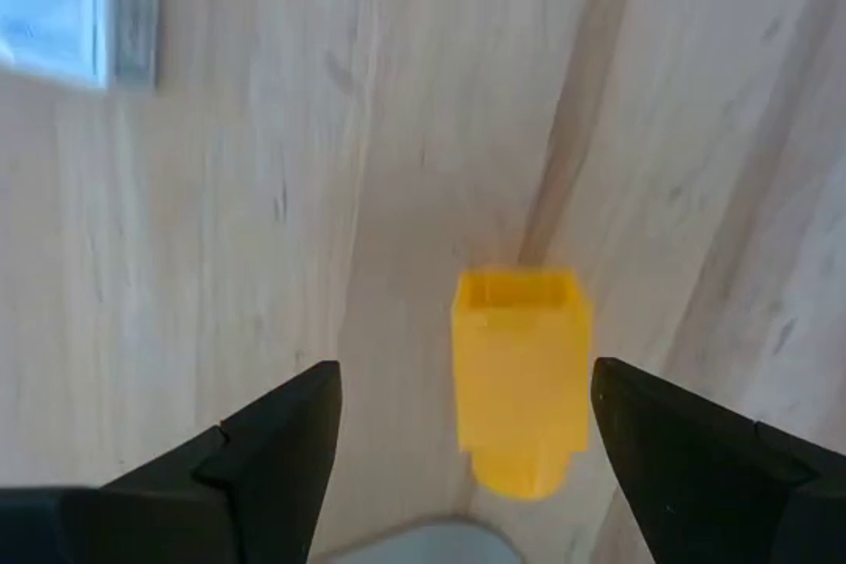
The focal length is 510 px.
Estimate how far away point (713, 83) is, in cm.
12.0
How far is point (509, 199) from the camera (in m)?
0.137
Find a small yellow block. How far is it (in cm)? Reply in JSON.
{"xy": [522, 323], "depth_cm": 11.9}
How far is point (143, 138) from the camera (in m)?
0.146
